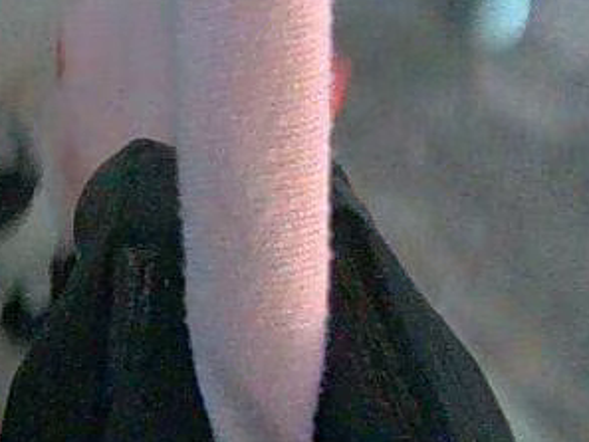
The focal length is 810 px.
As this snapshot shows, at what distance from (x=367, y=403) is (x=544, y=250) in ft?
2.768

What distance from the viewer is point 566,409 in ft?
2.659

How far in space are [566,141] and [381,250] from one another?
0.890 metres

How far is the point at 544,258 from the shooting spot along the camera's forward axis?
2.841ft

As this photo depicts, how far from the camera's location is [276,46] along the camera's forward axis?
5.8 centimetres

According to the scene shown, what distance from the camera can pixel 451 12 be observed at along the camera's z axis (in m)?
0.971

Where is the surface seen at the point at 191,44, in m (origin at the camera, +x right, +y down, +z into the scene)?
(-0.008, -0.013, 0.060)

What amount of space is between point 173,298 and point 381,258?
1.8 centimetres

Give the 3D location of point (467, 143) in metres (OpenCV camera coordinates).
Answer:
(0.186, -0.087, 0.916)

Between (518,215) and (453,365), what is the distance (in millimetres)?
846

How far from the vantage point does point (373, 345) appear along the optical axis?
0.064m

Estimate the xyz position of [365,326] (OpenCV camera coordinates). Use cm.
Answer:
(0.5, 0.8, 6.5)

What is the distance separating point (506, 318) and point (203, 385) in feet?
2.674

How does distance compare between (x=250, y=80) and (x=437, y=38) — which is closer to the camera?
(x=250, y=80)

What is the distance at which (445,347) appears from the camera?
0.068 m

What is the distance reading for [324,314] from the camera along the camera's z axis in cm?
6.3

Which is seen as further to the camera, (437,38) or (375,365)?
(437,38)

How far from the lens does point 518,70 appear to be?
3.086ft

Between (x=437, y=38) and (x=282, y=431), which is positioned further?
(x=437, y=38)

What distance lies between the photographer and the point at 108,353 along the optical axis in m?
0.060
